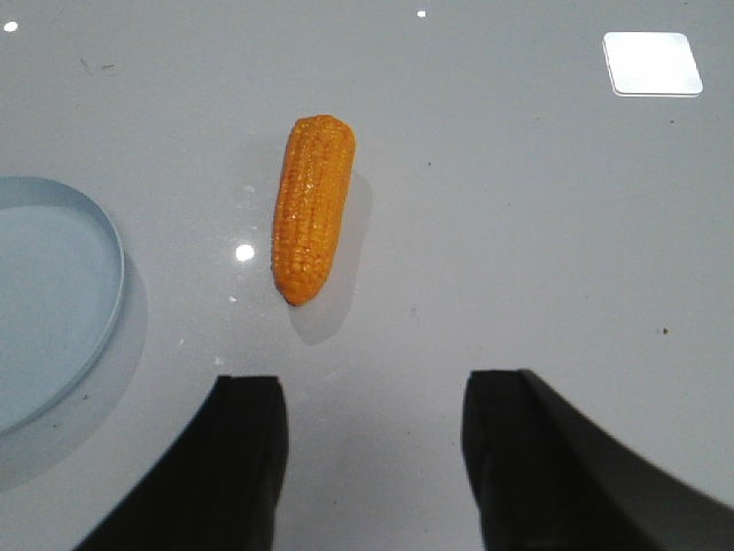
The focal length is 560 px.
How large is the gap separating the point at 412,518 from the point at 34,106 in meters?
0.410

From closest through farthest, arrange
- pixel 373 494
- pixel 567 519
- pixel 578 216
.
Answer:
1. pixel 567 519
2. pixel 373 494
3. pixel 578 216

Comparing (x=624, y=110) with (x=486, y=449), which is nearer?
(x=486, y=449)

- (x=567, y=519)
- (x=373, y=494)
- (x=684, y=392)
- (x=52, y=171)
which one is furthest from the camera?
(x=52, y=171)

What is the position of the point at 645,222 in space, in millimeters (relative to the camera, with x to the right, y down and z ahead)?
(188, -27, 379)

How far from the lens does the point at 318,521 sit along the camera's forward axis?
29.5 centimetres

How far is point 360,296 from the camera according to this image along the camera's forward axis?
0.357 metres

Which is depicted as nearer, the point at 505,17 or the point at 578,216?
the point at 578,216

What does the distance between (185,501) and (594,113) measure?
42.6 centimetres

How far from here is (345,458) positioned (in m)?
0.309

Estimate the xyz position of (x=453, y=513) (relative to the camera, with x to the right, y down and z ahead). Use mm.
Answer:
(47, 130, 295)

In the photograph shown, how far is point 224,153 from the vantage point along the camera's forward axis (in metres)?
0.418

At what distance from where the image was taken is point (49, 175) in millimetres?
413

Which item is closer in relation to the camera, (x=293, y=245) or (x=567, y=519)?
(x=567, y=519)

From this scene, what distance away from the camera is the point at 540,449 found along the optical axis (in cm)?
9.2

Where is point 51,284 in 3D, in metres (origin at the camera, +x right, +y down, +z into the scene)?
(-0.201, 0.014, 0.367)

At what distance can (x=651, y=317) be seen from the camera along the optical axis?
34.5 centimetres

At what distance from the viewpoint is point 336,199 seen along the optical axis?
35.6cm

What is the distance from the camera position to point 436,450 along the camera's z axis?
12.21 inches

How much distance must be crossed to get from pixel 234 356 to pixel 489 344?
0.502ft

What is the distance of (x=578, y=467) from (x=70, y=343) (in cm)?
33.7

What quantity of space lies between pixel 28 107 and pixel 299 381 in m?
0.318

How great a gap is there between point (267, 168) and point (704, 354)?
0.305m
